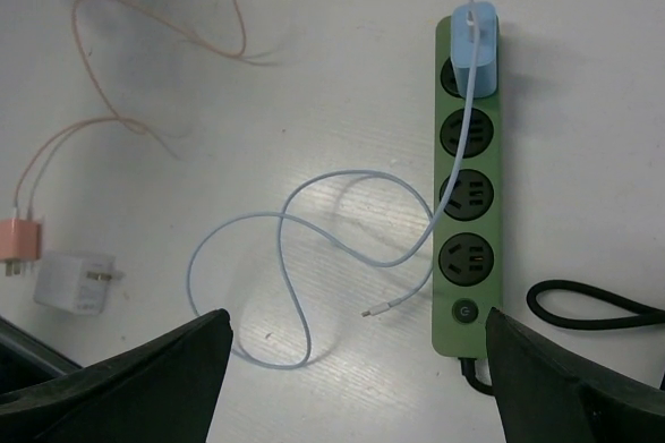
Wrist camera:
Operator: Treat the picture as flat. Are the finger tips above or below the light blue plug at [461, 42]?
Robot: below
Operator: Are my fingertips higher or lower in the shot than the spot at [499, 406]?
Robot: higher
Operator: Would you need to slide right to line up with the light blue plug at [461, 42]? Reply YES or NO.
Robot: YES
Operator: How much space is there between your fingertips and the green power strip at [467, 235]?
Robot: approx. 0.174 m
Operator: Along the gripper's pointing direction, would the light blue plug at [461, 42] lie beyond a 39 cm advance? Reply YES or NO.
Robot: NO
